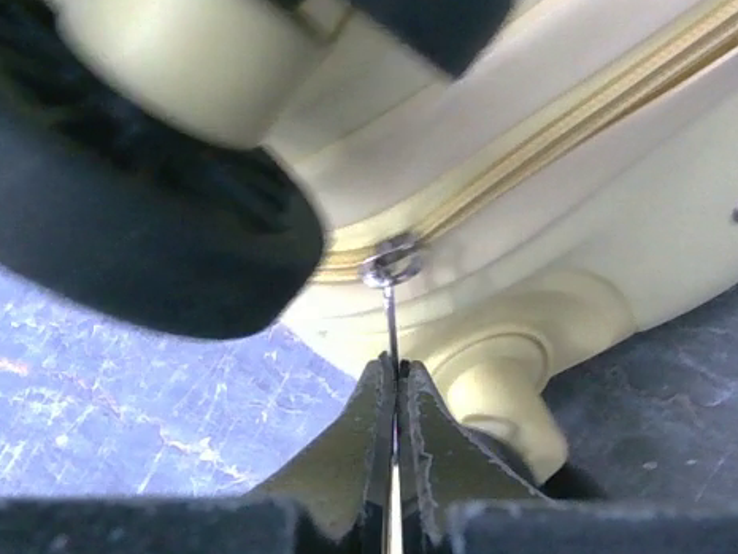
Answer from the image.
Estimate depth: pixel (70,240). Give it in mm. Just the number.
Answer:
63
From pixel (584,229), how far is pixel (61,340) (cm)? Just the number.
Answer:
35.8
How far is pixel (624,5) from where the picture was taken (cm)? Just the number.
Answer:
12.3
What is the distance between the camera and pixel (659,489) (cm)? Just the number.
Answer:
19.5
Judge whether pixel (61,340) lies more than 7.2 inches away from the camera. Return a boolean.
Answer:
true
